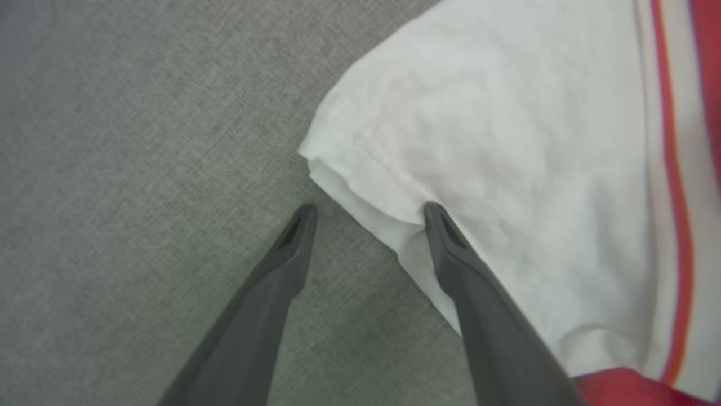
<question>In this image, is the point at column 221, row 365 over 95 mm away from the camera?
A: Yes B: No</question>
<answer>B</answer>
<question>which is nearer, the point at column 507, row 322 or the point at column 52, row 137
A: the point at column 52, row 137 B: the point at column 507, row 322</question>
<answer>B</answer>
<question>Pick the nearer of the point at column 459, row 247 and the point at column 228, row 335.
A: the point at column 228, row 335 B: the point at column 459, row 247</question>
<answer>A</answer>
